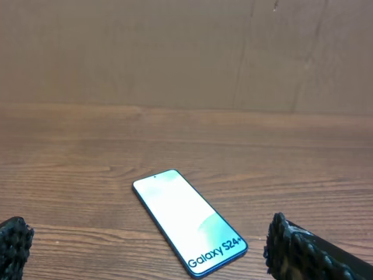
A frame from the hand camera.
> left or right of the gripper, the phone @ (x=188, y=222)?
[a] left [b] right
b
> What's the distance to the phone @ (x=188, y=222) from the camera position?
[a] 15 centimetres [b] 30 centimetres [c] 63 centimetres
b
